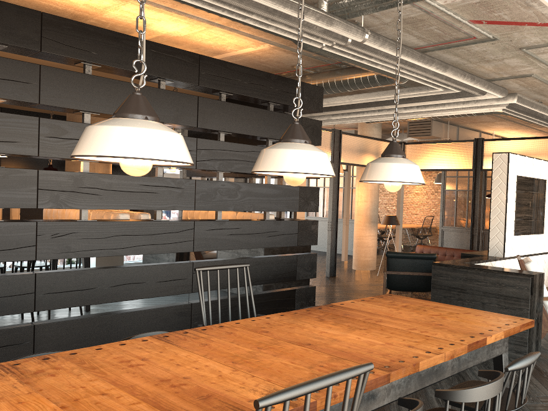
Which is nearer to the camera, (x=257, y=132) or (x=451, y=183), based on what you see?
(x=257, y=132)

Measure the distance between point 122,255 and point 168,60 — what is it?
1740 millimetres

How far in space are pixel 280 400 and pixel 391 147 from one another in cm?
183

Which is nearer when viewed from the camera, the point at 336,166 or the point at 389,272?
the point at 389,272

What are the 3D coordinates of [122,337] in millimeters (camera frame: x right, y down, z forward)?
(-1210, 1116, 4920)

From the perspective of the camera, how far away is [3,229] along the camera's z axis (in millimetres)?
4422

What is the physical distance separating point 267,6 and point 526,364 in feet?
9.37

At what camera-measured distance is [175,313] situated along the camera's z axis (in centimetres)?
518

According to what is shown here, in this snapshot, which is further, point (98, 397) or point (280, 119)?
point (280, 119)

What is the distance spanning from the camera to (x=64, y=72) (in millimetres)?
4609

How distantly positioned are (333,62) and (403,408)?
4217 millimetres

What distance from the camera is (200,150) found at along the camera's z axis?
5.28 metres

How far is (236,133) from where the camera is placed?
556cm

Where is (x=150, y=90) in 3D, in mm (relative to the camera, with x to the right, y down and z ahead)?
(-1002, -985, 4986)

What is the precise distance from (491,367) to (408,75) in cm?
296

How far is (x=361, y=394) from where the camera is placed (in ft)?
4.47

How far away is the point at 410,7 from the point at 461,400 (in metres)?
3.41

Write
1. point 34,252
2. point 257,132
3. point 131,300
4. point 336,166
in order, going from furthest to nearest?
point 336,166 > point 257,132 > point 131,300 > point 34,252

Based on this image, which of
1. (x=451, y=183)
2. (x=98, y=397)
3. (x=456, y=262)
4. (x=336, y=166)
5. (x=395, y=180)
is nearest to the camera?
(x=98, y=397)

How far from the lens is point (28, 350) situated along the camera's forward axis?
4535mm

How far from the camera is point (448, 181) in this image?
11.2 m

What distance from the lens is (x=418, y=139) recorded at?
11089 mm

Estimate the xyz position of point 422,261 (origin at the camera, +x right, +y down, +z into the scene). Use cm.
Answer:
(192, 74, 664)
